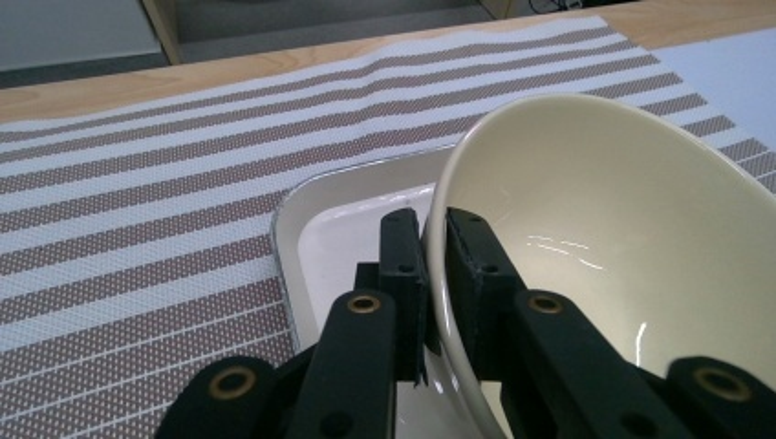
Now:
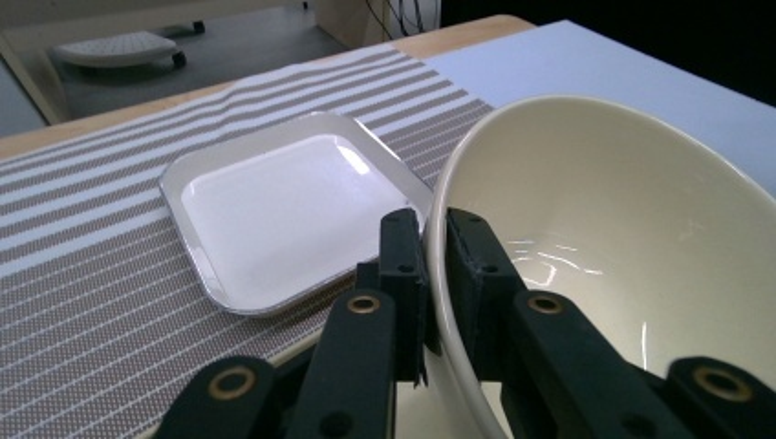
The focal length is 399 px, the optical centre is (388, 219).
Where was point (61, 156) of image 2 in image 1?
[146, 130]
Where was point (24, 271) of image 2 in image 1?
[68, 334]
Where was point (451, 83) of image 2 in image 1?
[698, 99]
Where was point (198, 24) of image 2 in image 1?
out of view
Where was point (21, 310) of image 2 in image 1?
[50, 413]
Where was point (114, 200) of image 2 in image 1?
[204, 223]
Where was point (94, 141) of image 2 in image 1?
[190, 111]
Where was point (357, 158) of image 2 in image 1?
hidden
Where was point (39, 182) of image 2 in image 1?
[112, 169]
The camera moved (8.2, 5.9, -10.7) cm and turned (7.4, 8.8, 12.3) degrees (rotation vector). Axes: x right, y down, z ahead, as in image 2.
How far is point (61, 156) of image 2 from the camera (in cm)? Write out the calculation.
Match in image 1: (146, 130)
Lens distortion: small
Without the rotation = (146, 130) rotated by (-7.4, -8.8, -12.3) degrees = (47, 241)
Shift in y = 241 - 156 = 85 px
Pixels from centre = 241 - 219 = 22 px
Depth = (focal length * move down - pixels from centre * move ahead) / shift = (399 * 5.9 - 22 * (-10.7)) / 85 = (2354.1 - (-235.4)) / 85 = 2589.5 / 85 = 30.5 cm
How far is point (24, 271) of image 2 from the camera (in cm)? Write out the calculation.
Match in image 1: (68, 334)
Lens distortion: small
Without the rotation = (68, 334) rotated by (-7.4, -8.8, -12.3) degrees = (-27, 505)
Shift in y = 505 - 271 = 234 px
Pixels from centre = 505 - 219 = 286 px
Depth = (focal length * move down - pixels from centre * move ahead) / shift = (399 * 5.9 - 286 * (-10.7)) / 234 = (2354.1 - (-3060.2)) / 234 = 5414.3 / 234 = 23.1 cm
